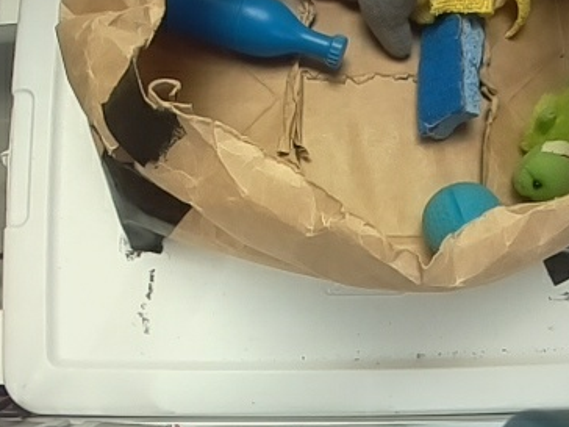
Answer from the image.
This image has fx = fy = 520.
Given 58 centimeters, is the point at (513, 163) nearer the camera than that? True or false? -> true
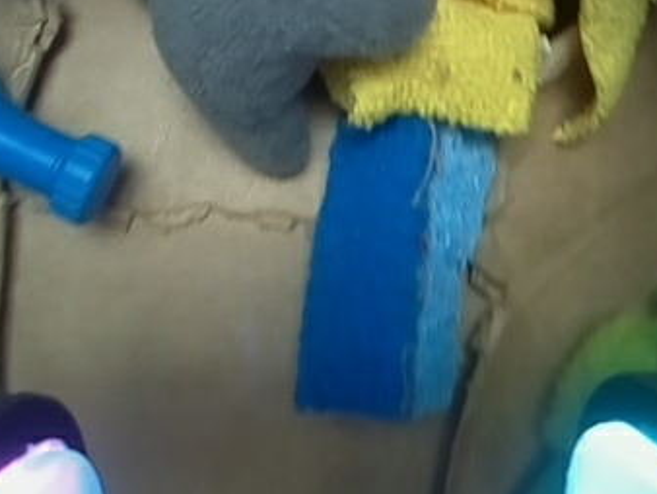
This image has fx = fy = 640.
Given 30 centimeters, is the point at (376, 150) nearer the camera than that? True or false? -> true
